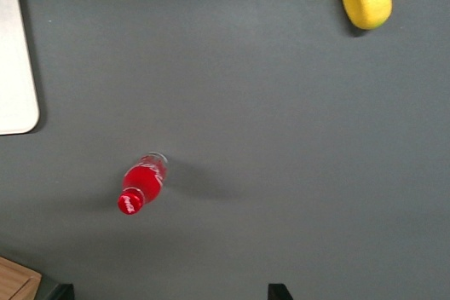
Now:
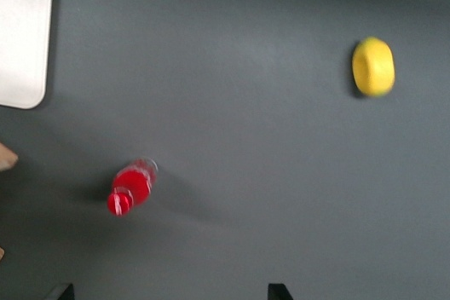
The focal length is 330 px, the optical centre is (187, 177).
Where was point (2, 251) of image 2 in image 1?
[39, 275]
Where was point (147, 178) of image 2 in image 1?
[155, 172]
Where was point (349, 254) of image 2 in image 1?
[384, 201]
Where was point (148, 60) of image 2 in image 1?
[130, 54]
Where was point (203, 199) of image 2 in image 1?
[219, 180]
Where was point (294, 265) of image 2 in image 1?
[329, 225]
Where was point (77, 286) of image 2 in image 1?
[117, 293]
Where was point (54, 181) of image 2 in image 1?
[69, 196]
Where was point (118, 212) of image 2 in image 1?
[131, 212]
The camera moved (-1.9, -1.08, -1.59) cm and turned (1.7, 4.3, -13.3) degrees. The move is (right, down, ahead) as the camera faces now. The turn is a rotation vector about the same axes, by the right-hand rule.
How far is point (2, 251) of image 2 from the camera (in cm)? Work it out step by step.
Match in image 1: (39, 275)
Lens distortion: small
Corrected for the turn = (39, 275) rotated by (-1.7, -4.3, 13.3) degrees = (-14, 248)
Disparity in x = -14 - 2 = -16 px
Pixels from centre = -14 - 187 = -201 px
Depth = (focal length * move right - pixels from centre * move ahead) / disparity = (330 * (-1.9) - (-201) * (-1.59)) / (-16) = (-627 - 319.59) / (-16) = -946.59 / (-16) = 59.2 cm
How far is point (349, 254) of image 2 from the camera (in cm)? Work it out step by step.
Match in image 1: (384, 201)
Lens distortion: small
Corrected for the turn = (384, 201) rotated by (-1.7, -4.3, 13.3) degrees = (341, 250)
Disparity in x = 341 - 349 = -8 px, too small to triangulate
Estimated depth ≈ 60.8 cm
